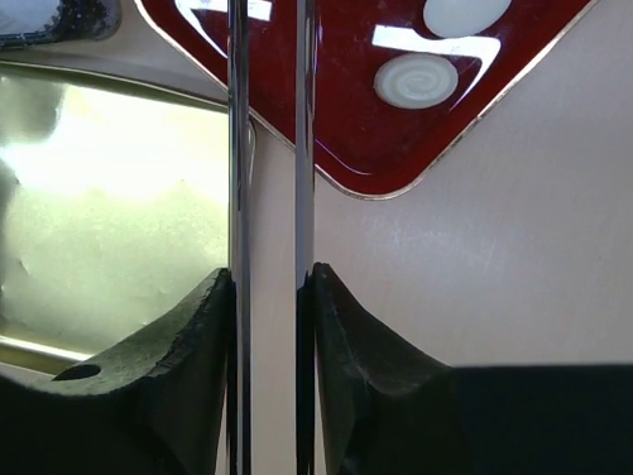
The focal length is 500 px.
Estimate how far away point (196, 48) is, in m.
0.232
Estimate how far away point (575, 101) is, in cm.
24.1
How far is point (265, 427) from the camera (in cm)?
31.3
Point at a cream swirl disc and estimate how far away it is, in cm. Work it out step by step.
Position in the image: (416, 80)
Endpoints: (374, 81), (458, 81)
Apparent size = 458 - 374 = 84 px
Real size ~ 3.8 cm
Depth = focal length * real size / apparent size = 500 * 3.8 / 84 = 22.6 cm
